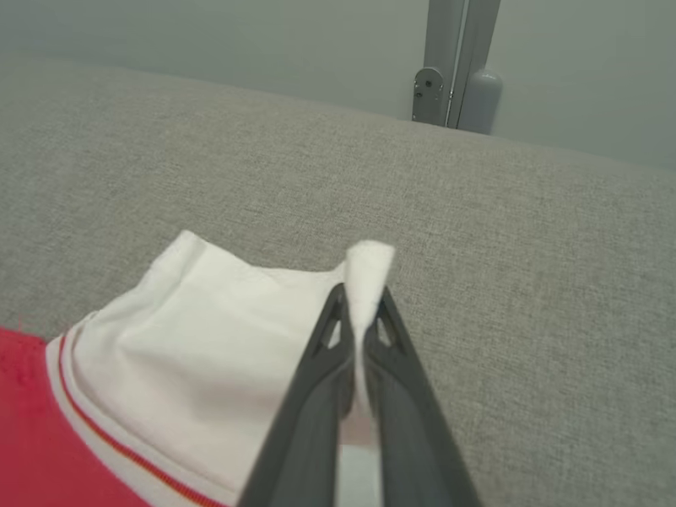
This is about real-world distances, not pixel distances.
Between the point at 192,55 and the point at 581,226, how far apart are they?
604 mm

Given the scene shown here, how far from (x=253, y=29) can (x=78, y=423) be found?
1.776ft

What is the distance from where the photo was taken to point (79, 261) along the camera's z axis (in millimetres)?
201

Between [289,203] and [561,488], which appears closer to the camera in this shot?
[561,488]

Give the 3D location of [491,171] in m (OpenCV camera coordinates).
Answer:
(0.089, -0.047, 0.239)

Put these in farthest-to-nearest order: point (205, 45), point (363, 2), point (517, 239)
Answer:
1. point (205, 45)
2. point (363, 2)
3. point (517, 239)

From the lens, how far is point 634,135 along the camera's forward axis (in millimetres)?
478

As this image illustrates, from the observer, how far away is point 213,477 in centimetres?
13.2

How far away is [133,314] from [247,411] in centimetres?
6.0

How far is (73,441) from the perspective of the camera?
0.466 feet

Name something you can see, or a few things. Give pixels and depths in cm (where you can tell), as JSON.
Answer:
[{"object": "grey post", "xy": [450, 41], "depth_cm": 47.8}, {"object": "white shoulder strap", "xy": [208, 355]}]

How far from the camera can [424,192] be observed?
0.225 m

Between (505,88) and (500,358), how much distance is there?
1.426ft

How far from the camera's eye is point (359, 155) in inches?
9.75

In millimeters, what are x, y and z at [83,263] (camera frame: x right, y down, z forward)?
(-123, 5, 200)

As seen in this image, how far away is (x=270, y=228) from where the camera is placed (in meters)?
0.209

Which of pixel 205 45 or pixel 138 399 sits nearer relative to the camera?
pixel 138 399

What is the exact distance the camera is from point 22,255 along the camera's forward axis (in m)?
0.206
